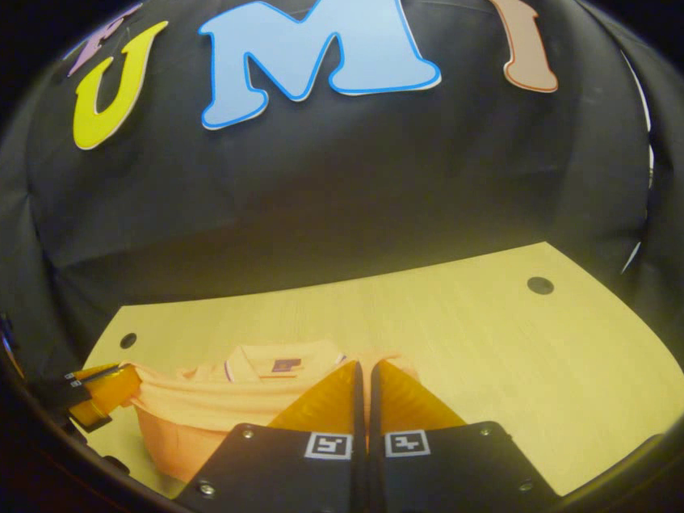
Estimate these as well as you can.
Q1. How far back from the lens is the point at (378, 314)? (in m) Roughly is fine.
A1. 0.39

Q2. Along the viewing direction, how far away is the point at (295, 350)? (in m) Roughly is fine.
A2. 0.35

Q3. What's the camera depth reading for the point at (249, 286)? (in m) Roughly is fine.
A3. 0.47

